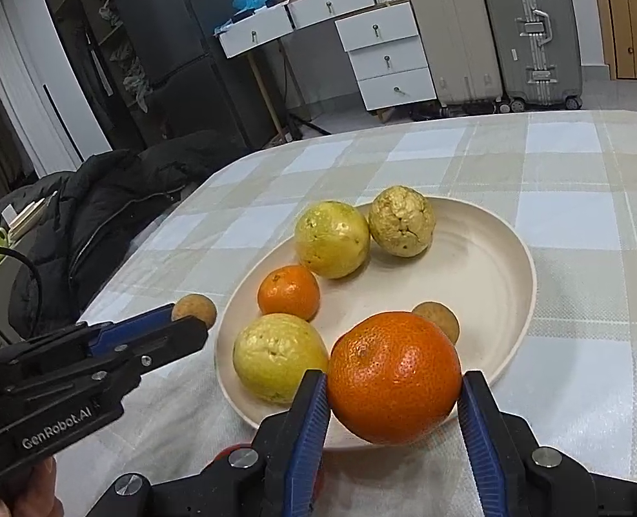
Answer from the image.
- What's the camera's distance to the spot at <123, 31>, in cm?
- About 219.8cm.
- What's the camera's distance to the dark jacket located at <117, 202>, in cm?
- About 81.4cm.
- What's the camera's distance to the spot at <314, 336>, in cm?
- About 21.3cm.
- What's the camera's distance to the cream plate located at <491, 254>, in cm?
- About 24.8cm.
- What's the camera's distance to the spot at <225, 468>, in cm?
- About 7.4cm.
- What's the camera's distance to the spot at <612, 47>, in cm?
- About 156.2cm.
